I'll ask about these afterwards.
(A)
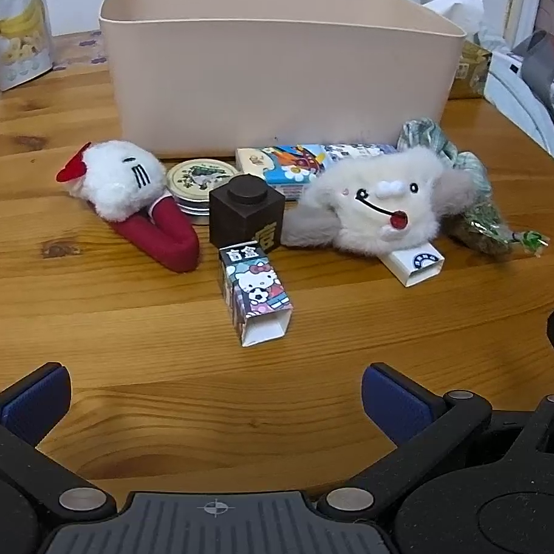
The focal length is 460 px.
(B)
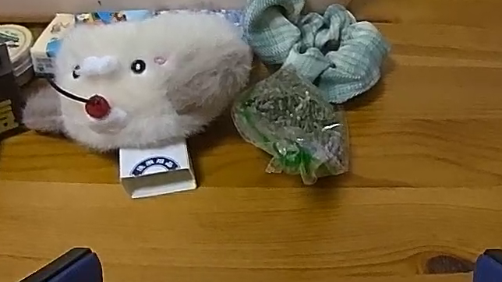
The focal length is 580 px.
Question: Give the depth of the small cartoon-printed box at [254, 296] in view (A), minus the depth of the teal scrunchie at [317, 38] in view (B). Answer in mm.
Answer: -103mm

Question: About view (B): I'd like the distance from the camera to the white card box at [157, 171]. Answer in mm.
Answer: 251mm

